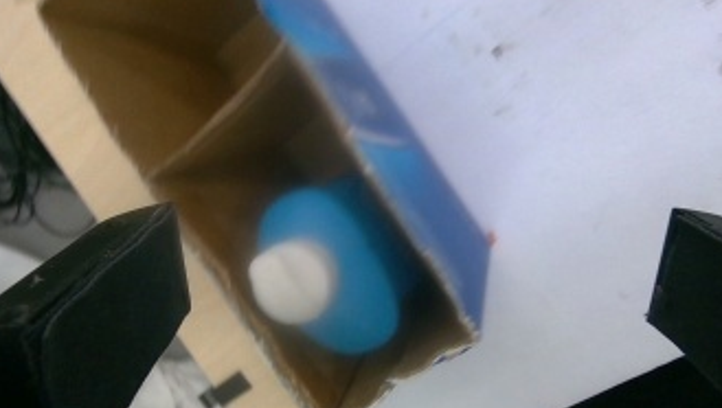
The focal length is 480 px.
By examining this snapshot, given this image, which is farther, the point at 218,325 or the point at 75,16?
the point at 218,325

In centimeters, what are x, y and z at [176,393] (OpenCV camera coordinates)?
(-48.0, 49.5, 124.7)

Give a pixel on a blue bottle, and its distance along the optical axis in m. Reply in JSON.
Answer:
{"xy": [339, 270], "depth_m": 0.198}

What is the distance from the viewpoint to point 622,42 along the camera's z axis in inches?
12.26

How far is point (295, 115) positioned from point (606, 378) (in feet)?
0.99

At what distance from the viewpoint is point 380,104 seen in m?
0.30

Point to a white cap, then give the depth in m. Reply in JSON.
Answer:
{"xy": [290, 281], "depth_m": 0.183}

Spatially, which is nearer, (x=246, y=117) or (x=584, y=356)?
(x=246, y=117)

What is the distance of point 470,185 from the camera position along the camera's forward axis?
35.5 cm

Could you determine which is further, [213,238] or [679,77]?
[679,77]

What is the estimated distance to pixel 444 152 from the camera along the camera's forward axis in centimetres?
35.5

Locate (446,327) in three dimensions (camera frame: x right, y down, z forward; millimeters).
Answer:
(41, 60, 228)

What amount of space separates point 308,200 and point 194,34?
0.644 feet

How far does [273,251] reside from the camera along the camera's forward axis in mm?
187

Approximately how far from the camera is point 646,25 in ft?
1.00

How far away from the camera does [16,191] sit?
52.01 inches

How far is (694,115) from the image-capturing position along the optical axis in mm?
308

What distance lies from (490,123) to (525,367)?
0.631ft

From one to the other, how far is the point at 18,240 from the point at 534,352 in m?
1.48
